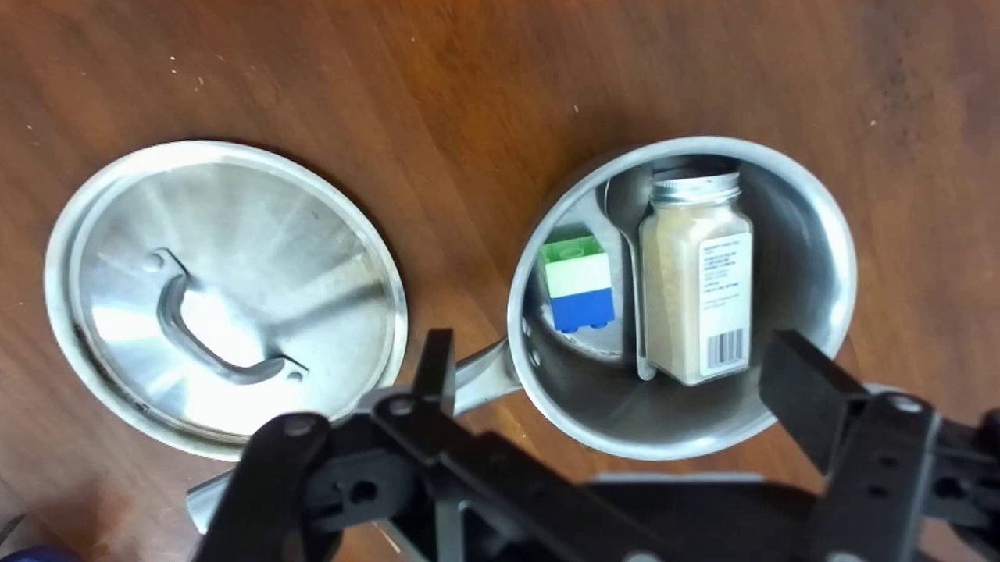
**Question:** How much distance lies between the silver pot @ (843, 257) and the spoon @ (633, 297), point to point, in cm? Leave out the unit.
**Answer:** 10.1

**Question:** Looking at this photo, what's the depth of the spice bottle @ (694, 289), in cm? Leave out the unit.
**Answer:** 27.4

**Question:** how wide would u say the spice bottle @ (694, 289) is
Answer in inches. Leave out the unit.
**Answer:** 2.1

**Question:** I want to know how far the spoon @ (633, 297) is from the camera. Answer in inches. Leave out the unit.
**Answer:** 12.3

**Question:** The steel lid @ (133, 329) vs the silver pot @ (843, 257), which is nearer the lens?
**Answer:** silver pot

